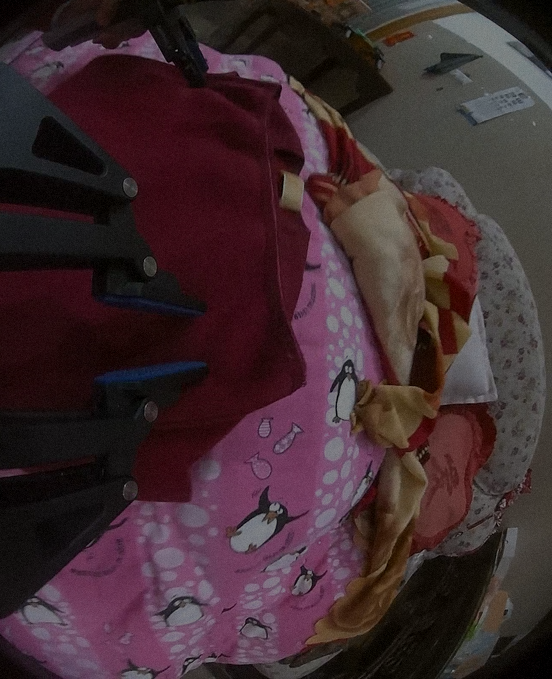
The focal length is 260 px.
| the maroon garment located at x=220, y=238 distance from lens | 5.2 in. |
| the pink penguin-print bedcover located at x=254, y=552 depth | 5.6 in. |
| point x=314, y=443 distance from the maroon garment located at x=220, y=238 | 5.8 in. |
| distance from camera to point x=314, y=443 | 6.8 in. |
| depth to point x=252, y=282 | 5.4 in. |
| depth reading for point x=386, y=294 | 8.9 in. |
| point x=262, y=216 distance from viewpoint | 5.9 in. |
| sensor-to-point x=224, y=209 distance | 5.4 in. |
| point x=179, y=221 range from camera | 4.8 in. |
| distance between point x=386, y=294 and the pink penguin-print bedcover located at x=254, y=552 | 9.6 in. |
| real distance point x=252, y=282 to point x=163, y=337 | 2.2 in. |
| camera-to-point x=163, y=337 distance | 4.5 in. |
